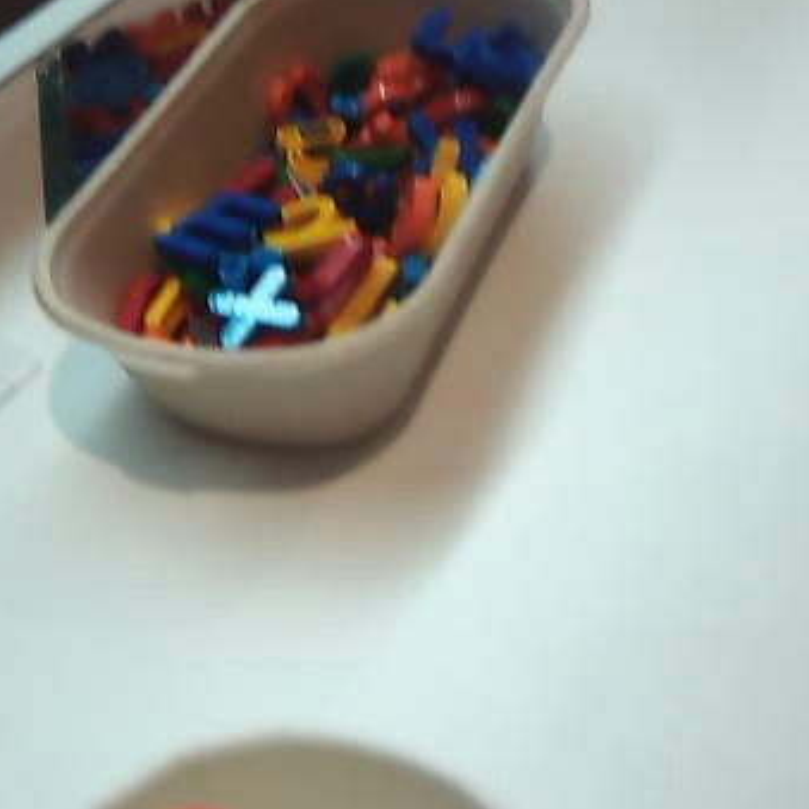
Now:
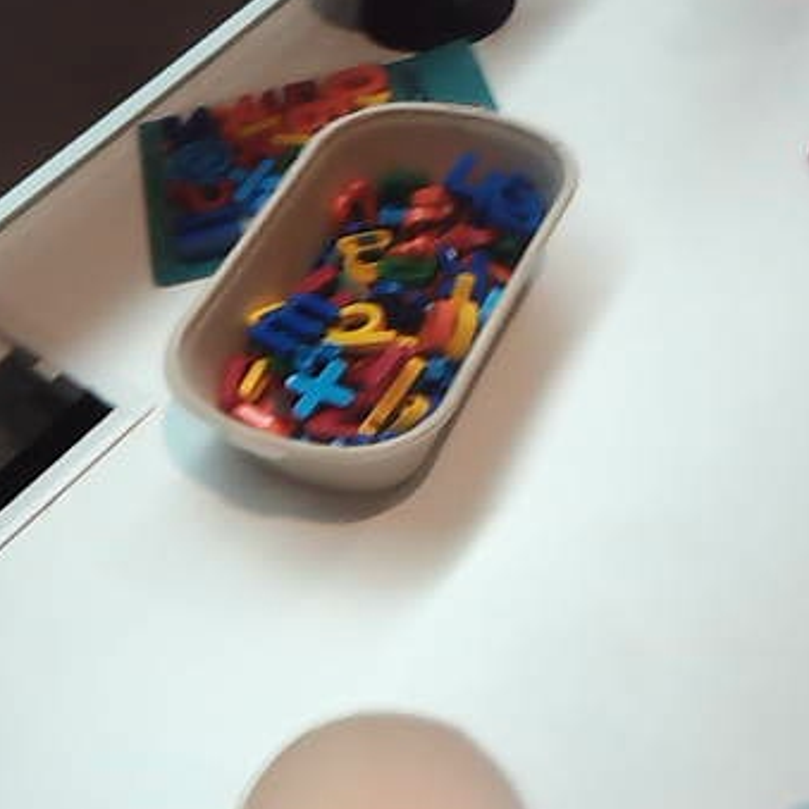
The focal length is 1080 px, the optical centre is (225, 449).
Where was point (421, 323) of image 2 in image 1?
[391, 220]
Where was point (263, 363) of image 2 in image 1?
[177, 284]
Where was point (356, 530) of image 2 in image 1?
[315, 498]
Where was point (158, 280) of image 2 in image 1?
[51, 215]
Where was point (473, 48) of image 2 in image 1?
out of view
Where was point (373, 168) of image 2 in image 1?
[320, 48]
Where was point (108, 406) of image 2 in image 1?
out of view
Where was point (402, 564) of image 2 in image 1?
[382, 535]
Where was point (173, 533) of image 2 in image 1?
[58, 520]
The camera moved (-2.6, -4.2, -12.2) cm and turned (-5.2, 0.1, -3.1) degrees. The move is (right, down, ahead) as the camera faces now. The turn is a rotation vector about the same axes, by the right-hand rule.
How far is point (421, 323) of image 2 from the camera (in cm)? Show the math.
Same point in image 1: (391, 220)
Lens distortion: small
Corrected for the turn = (391, 220) rotated by (5.2, -0.1, 3.1) degrees = (408, 125)
Parallax in y = 125 − 323 = -198 px
Pixels from centre = 125 − 449 = -324 px
Depth = (focal length × move down − pixels from centre × move ahead) ÷ parallax = (1080 × (-4.2) − (-324) × (-12.2)) ÷ (-198) = (-4536 − 3952.8) ÷ (-198) = -8488.8 ÷ (-198) = 42.9 cm
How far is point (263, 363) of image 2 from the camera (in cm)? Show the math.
Same point in image 1: (177, 284)
Lens distortion: small
Corrected for the turn = (177, 284) rotated by (5.2, -0.1, 3.1) degrees = (186, 180)
Parallax in y = 180 − 363 = -183 px
Pixels from centre = 180 − 449 = -269 px
Depth = (focal length × move down − pixels from centre × move ahead) ÷ parallax = (1080 × (-4.2) − (-269) × (-12.2)) ÷ (-183) = (-4536 − 3281.8) ÷ (-183) = -7817.8 ÷ (-183) = 42.7 cm
